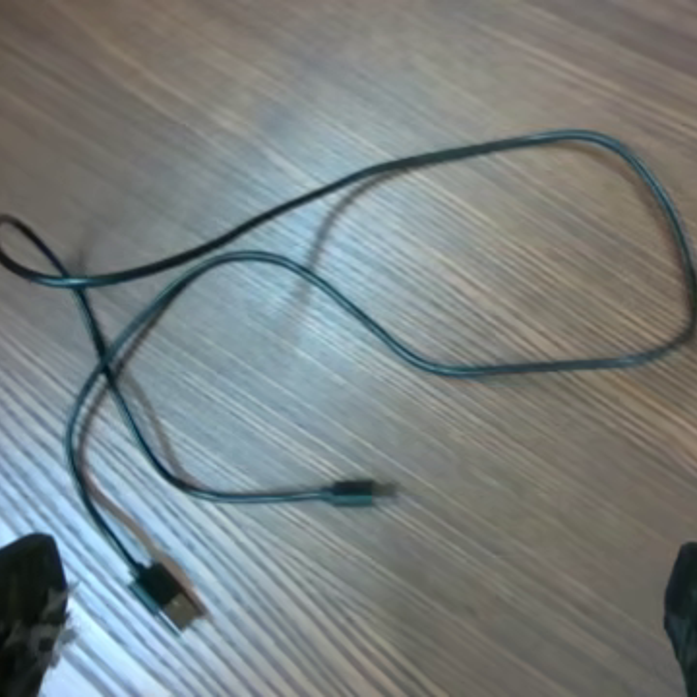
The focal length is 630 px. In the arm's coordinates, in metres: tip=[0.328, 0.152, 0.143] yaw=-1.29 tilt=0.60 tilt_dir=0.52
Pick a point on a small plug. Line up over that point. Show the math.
Small plug: at (159, 589)
Spot straight below the gripper: (432, 485)
Error right in the image: about -0.109 m
Error up in the image: about -0.043 m
Image right, in the arm's axes = (cos(yaw), sin(yaw)) = (cos(-1.29), sin(-1.29)) = (0.277, -0.961)
Image up, in the arm's axes = (-sin(yaw), cos(yaw)) = (0.961, 0.277)
Move = error right * image right + error up * image up = -0.109 * (0.277, -0.961) + (-0.043) * (0.961, 0.277) = (-0.072, 0.093) m
Goal = tip + move = (0.328, 0.152) + (-0.072, 0.093) = (0.256, 0.245) m
Length of the move = sqrt((-0.072)^2 + 0.093^2) = 0.118 m
Lined up before moving (within 0.02 m)? 0.118 >= 0.02, so no
